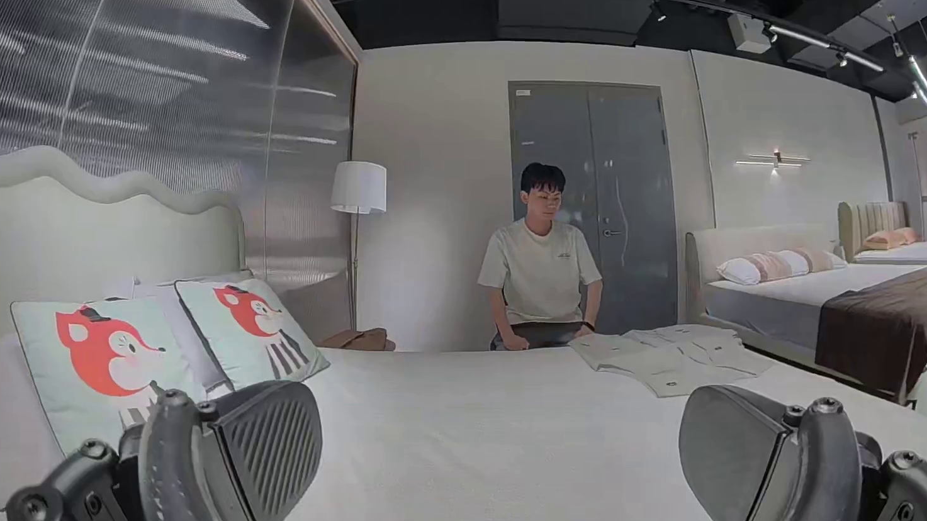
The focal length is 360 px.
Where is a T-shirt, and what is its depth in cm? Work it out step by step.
Location: (540, 272)
Edges: (538, 235), (541, 321)
Size in the image = sqrt((541 - 538)^2 + (321 - 235)^2) = 86 px
Physical size: about 39.7 cm
Depth = focal length * physical size / size in the image = 360 * 39.7 / 86 = 166.2 cm
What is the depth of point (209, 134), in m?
1.146
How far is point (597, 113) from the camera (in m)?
2.991
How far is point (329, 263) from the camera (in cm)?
234.5
